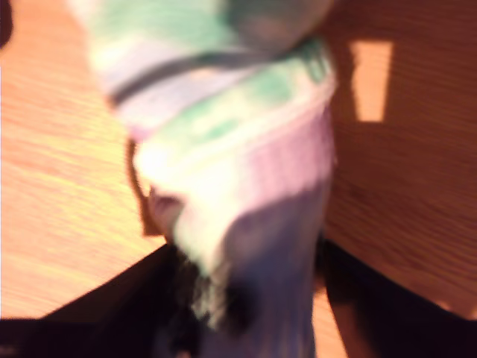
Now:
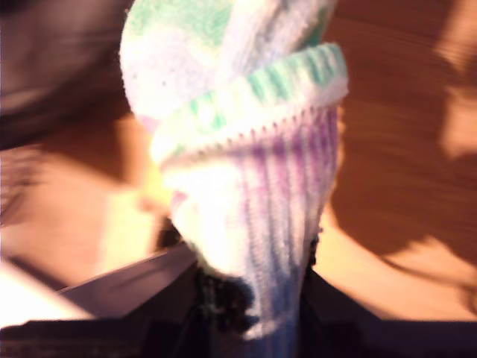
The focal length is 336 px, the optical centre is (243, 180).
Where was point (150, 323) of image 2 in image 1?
on the gripper
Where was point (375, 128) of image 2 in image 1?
hidden
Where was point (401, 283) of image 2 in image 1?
out of view
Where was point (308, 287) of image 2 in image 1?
on the gripper
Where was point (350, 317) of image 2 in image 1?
on the gripper
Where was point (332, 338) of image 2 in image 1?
on the gripper
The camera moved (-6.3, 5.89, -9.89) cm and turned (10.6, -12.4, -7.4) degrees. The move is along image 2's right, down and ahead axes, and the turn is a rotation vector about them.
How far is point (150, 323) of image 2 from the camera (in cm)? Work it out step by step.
In image 1: it moves with the camera, so can't triangulate
Estimated depth ~ 5.8 cm
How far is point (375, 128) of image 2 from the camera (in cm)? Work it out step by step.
In image 1: hidden, so can't triangulate
Estimated depth ~ 22.8 cm
